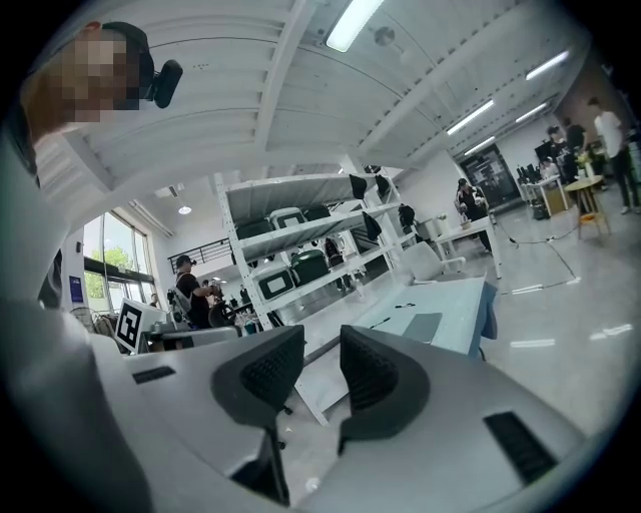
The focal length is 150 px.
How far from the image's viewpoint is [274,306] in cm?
86.9

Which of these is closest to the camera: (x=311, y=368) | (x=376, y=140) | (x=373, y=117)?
(x=311, y=368)

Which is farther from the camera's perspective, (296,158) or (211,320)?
(296,158)

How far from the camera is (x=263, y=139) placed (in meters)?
1.50

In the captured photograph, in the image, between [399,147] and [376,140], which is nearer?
[376,140]

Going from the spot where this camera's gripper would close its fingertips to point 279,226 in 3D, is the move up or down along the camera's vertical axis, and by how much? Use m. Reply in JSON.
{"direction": "up", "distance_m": 0.259}

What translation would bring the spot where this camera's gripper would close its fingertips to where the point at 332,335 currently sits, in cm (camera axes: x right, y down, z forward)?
(7.5, 51.2, 85.3)

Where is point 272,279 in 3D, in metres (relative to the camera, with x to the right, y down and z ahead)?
(-0.350, 0.188, 1.043)

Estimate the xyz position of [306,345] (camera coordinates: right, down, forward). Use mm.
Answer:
(-101, 621, 921)

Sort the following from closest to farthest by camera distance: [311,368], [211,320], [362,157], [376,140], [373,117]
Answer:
[211,320] < [311,368] < [373,117] < [376,140] < [362,157]

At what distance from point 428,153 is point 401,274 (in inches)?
155.13

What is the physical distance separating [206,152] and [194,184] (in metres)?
3.02

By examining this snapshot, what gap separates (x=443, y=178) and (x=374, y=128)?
3.08 metres

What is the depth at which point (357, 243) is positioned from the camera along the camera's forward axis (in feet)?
14.81

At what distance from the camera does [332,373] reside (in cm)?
114.4

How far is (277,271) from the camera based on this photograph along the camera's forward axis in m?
1.08

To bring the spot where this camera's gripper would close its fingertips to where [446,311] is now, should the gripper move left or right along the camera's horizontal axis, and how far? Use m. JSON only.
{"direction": "right", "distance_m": 0.642}

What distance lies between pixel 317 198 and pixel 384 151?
250.0 cm

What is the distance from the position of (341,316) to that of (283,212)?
999mm

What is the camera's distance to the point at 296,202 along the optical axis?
1653 millimetres

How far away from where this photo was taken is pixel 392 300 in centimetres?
107.4

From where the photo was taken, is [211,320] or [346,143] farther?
[346,143]

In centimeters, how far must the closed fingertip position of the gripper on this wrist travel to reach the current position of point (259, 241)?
91.9

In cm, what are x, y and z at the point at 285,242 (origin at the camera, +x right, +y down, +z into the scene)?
(-34.8, -9.4, 143.5)

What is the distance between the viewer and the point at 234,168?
1587mm

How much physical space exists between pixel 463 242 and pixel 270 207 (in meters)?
4.83

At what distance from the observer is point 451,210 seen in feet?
12.07
